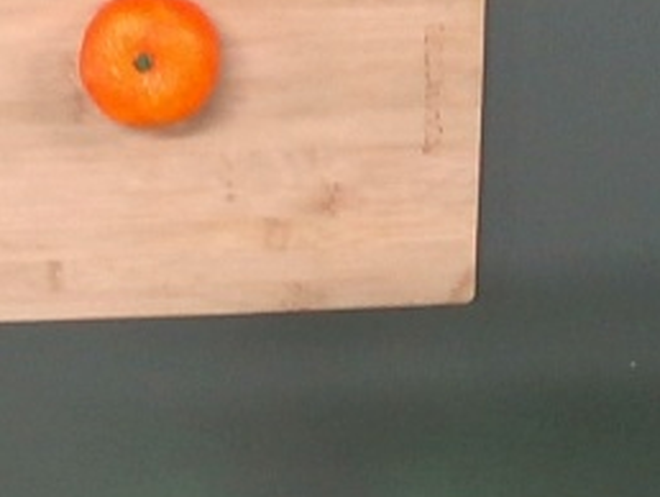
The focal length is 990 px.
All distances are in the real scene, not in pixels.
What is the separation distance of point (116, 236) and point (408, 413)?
0.203 m

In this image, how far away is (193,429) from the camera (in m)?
0.585

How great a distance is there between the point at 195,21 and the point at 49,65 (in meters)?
0.090

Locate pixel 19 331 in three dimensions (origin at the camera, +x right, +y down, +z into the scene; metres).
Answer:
(-0.178, 0.048, 0.552)

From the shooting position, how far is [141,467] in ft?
1.929

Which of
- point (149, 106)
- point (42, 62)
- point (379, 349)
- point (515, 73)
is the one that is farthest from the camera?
point (379, 349)

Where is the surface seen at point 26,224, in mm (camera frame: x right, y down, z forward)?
(-165, -13, 524)

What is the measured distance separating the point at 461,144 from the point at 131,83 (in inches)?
7.30

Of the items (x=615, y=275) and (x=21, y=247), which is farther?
(x=615, y=275)

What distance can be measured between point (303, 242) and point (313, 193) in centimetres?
2.8

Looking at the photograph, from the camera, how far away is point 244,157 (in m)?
0.529

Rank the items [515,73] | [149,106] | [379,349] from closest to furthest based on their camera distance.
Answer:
1. [149,106]
2. [515,73]
3. [379,349]

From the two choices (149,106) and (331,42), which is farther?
(331,42)

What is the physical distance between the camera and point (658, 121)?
566 mm

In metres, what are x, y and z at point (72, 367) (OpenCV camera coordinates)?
(-0.149, 0.069, 0.564)

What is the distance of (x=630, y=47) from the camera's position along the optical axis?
552 mm

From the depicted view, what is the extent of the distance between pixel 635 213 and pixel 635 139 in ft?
0.140

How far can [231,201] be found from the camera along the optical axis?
53.5 centimetres

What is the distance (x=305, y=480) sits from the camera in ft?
1.983

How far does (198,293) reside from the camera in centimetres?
54.9

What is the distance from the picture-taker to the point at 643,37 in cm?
55.1

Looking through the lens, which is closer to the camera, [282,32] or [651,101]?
[282,32]

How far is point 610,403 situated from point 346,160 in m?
0.222
